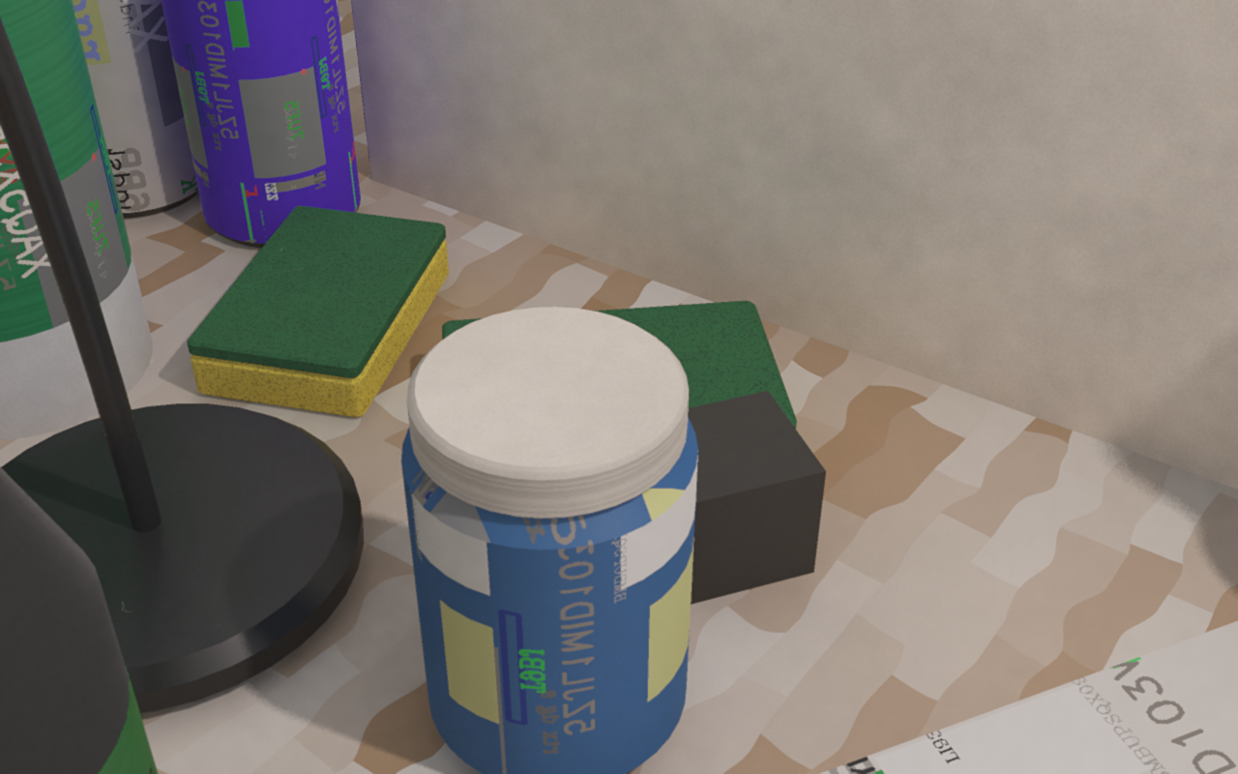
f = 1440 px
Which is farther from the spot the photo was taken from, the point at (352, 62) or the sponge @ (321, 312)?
the point at (352, 62)
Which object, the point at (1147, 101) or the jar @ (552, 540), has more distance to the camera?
the point at (1147, 101)
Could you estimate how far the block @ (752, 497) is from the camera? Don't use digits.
forty-two centimetres
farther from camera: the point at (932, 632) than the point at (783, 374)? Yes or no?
no
